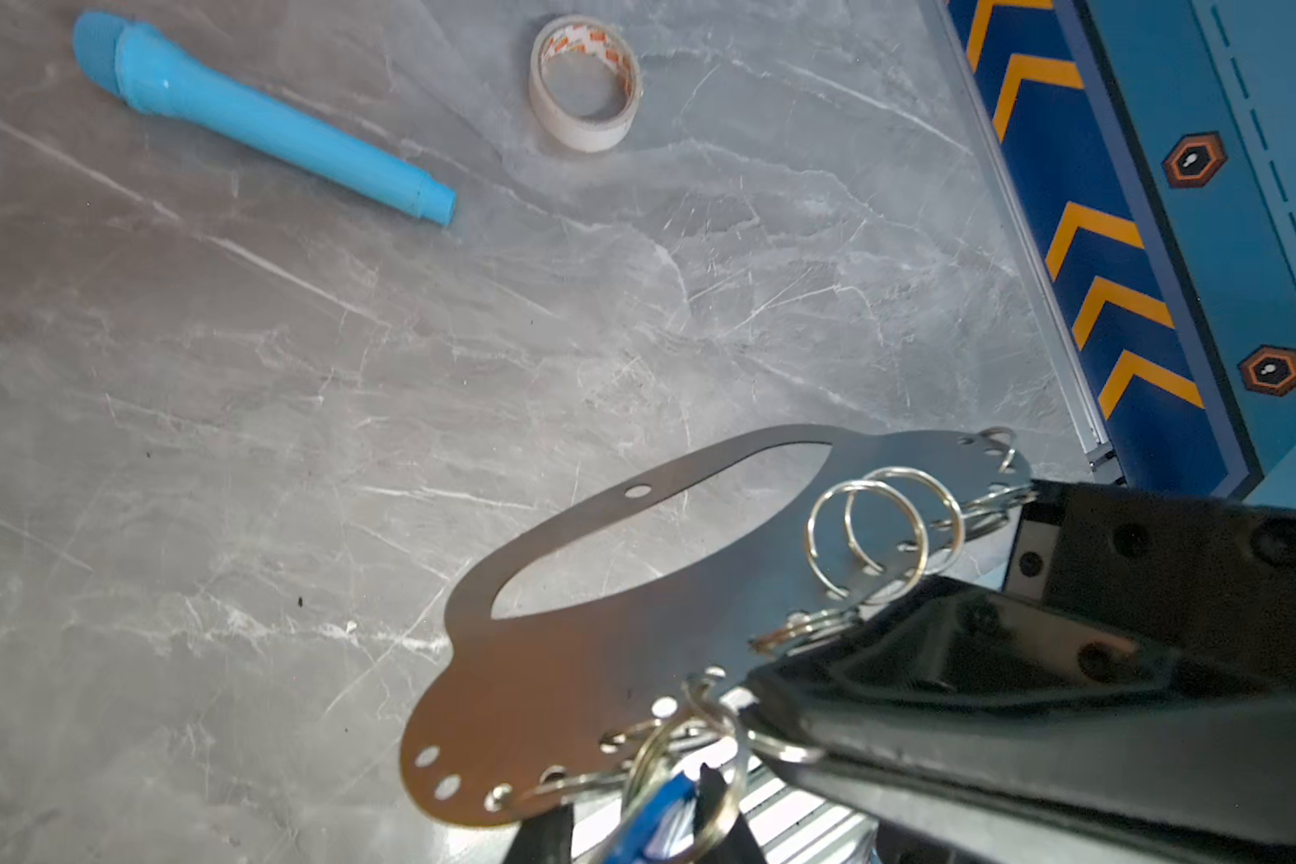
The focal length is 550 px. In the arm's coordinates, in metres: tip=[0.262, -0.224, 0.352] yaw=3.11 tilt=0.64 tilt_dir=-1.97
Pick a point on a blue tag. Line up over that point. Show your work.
Blue tag: pixel (651, 838)
Where the gripper would land: (629, 806)
Gap right in the picture ≈ -0.001 m
Gap up in the picture ≈ 0.001 m
Picture right, in the arm's axes = (cos(yaw), sin(yaw)) = (cos(3.11), sin(3.11)) = (-1.000, 0.032)
Picture up, in the arm's axes = (-sin(yaw), cos(yaw)) = (-0.032, -1.000)
Move = gap right × picture right + gap up × picture up = -0.001 × (-1.000, 0.032) + 0.001 × (-0.032, -1.000) = (0.001, -0.001) m
Target = tip + move = (0.262, -0.224) + (0.001, -0.001) = (0.263, -0.225) m
Length of the move = √(0.001² + (-0.001)²) = 0.001 m
Lined up to begin with (within 0.02 m)? 0.001 < 0.02, so yes
